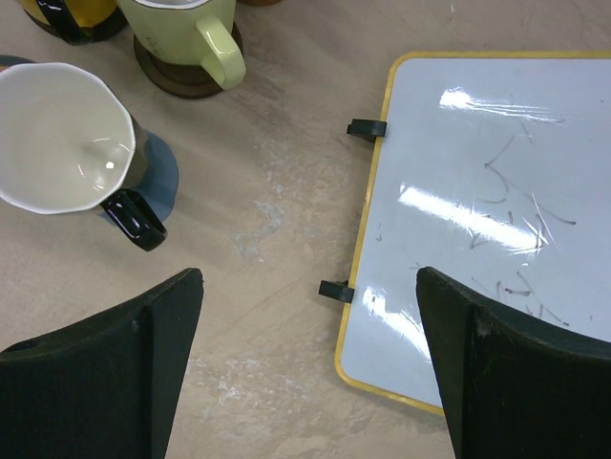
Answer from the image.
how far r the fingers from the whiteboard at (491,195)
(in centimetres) 21.4 centimetres, roughly.
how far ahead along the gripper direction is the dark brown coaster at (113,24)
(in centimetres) Roughly 24.7 centimetres.
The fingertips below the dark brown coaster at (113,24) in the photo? Yes.
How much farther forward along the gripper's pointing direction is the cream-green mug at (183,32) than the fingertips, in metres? 0.167 metres ahead.
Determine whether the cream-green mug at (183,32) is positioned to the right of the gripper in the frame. No.
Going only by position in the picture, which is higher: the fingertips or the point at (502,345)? The fingertips are higher in the picture.
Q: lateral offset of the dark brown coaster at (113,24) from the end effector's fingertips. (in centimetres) Should be 16.3 centimetres to the left.
